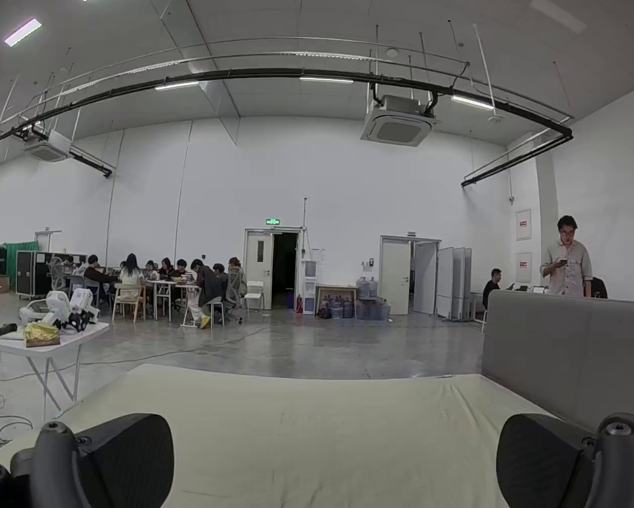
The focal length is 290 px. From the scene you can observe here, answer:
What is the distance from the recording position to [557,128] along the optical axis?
11.481 ft

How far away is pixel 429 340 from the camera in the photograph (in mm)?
4569

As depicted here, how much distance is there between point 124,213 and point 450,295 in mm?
9071

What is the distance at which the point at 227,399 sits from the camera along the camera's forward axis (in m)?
1.101

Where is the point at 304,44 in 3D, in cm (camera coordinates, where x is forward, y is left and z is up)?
(452.0, 28.2, 391.2)

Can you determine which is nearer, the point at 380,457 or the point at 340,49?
the point at 380,457

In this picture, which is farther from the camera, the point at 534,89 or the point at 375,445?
the point at 534,89

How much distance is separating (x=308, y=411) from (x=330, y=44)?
5.722 meters

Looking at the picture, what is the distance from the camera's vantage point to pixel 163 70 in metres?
4.893

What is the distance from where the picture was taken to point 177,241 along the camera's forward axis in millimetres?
7140

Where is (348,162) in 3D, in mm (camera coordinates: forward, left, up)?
(7376, -809, 2420)

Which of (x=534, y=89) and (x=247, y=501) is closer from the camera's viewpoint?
(x=247, y=501)

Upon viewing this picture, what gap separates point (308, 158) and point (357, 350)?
17.309 feet

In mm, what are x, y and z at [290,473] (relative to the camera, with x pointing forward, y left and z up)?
(639, 82, -600)

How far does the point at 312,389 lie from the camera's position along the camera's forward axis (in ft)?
4.195

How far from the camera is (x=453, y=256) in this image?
21.037 ft

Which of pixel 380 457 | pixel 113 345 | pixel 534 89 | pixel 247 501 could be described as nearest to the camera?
pixel 247 501

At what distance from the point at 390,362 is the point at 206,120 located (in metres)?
7.740

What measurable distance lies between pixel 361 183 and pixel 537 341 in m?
6.726

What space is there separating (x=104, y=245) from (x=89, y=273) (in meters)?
3.332

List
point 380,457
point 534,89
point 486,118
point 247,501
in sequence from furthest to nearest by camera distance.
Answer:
1. point 486,118
2. point 534,89
3. point 380,457
4. point 247,501

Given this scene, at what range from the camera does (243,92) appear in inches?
248.10

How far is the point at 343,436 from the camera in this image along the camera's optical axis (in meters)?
0.858
